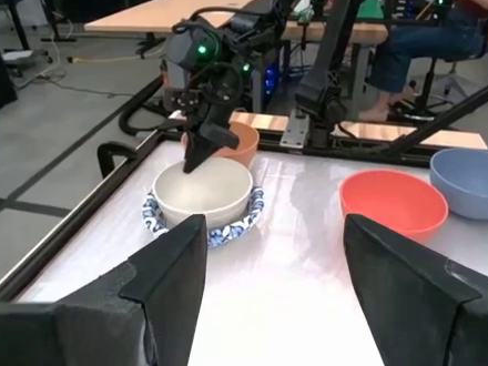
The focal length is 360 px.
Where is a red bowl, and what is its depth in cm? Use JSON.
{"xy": [385, 194], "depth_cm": 63.7}
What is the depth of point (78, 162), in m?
2.681
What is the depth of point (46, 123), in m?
3.298
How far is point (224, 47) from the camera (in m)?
0.533
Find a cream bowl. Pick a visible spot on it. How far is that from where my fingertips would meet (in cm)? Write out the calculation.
Where the fingertips would meet: pixel (275, 232), depth ~ 11.0 cm
Cream bowl: pixel (210, 192), depth ~ 67.0 cm
Forward = object depth - fingertip depth = 67.0 - 11.0 = 56.0 cm
Right of the fingertips ~ -7.0 cm
Down from the fingertips ~ 2.2 cm
Straight-line distance = sqrt(forward**2 + right**2 + down**2) = sqrt(56.0**2 + (-7.0)**2 + 2.2**2) = 56.5 cm
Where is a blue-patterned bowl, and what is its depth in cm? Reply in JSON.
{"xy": [222, 234], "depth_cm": 54.9}
